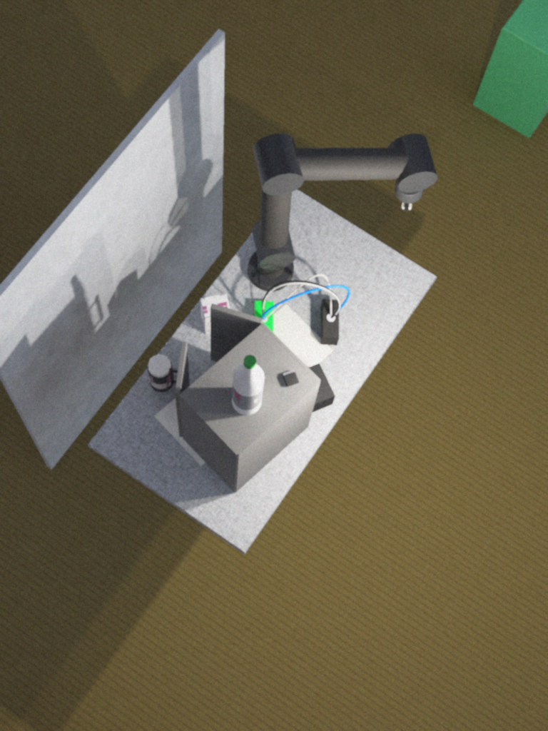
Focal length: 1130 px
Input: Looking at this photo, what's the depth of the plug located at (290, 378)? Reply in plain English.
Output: The camera depth at the plug located at (290, 378) is 295 centimeters.
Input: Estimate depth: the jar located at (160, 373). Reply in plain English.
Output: In this image, the depth of the jar located at (160, 373) is roughly 323 centimeters.
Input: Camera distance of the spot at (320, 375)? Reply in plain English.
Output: Relative to the camera, the spot at (320, 375) sits at a depth of 331 centimeters.
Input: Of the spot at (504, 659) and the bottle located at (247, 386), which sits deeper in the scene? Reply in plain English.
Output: Comparing the spot at (504, 659) with the bottle located at (247, 386), the object at greater depth is the spot at (504, 659).
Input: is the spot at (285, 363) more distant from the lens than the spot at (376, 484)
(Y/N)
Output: N.
